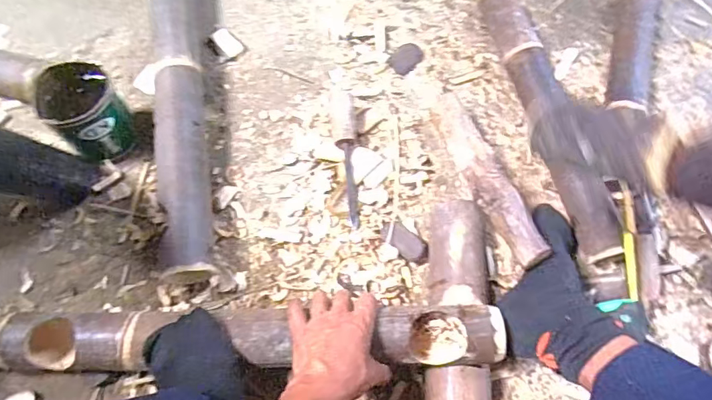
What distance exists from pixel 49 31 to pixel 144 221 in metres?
0.40

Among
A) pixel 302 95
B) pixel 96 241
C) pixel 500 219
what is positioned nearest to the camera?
pixel 500 219

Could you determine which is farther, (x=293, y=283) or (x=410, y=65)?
(x=410, y=65)

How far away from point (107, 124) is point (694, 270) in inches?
33.14

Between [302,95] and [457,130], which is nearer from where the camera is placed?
[457,130]

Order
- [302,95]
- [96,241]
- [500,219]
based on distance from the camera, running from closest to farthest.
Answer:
1. [500,219]
2. [96,241]
3. [302,95]

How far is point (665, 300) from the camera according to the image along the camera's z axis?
2.136 feet

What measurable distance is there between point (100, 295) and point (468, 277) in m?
0.49

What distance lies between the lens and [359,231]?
669 millimetres

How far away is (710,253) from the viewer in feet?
2.21

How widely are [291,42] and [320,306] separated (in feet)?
1.52

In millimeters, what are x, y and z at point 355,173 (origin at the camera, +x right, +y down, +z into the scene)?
(0, -39, 696)

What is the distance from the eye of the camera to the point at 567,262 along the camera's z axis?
1.947 ft

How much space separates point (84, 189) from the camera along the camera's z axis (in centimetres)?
66.8

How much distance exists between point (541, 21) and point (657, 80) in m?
0.22

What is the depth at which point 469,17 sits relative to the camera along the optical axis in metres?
0.82

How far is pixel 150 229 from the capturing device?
66.5 centimetres

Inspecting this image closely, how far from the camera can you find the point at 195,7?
0.76 meters

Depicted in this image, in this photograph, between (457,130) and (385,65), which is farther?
(385,65)

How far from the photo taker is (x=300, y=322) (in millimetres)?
534

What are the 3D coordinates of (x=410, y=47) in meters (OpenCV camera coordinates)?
(0.091, -0.256, 0.784)

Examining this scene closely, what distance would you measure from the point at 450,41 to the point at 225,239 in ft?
1.64

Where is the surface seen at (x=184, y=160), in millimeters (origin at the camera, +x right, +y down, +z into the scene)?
(-233, -53, 636)
